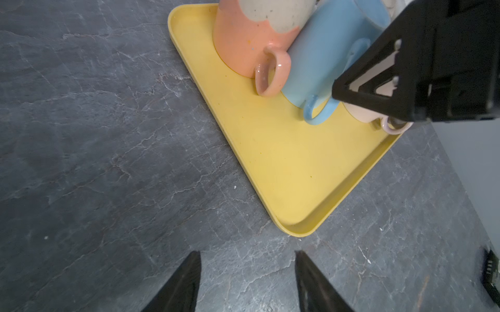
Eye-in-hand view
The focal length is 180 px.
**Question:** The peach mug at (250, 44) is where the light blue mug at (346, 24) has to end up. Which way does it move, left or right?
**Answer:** left

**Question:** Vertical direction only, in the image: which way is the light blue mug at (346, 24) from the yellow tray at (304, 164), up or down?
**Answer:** up

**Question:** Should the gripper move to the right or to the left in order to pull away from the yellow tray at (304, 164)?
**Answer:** left

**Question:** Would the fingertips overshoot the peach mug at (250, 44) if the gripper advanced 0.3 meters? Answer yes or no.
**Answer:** Yes.

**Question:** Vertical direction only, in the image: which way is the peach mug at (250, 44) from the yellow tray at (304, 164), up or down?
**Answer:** up

